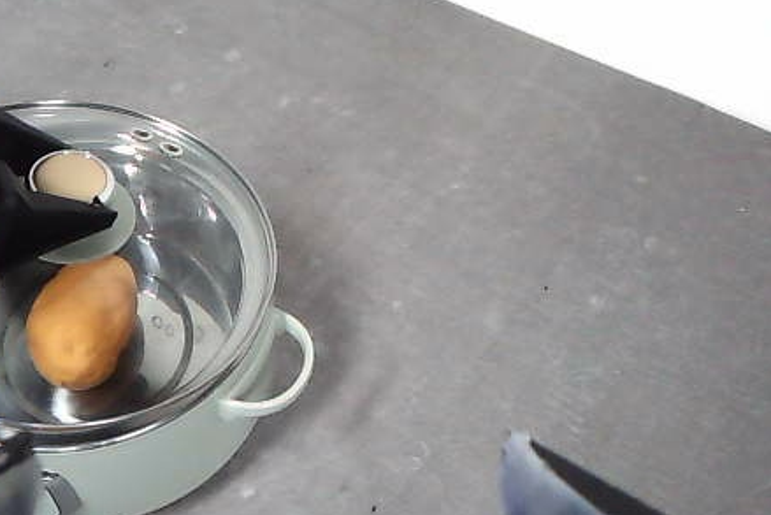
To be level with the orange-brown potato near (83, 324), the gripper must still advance 0.34 m.
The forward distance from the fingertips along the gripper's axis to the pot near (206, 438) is 0.29 m.
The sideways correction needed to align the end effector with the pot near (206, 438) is 0.04 m left.
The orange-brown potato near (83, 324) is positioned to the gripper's left.
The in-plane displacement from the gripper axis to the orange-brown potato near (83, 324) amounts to 0.12 m left and 0.12 m down.
